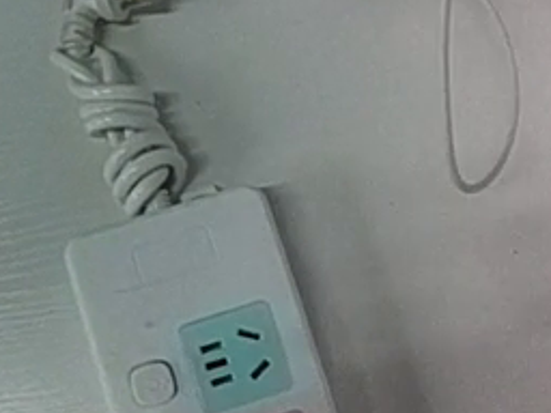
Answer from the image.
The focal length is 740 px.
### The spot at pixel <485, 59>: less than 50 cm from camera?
yes

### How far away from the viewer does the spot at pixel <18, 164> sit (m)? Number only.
0.300

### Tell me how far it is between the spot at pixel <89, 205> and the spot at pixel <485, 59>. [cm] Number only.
19.3

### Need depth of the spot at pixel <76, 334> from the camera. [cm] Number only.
28.7

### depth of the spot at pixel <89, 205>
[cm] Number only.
30.0

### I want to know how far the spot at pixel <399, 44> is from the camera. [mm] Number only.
333

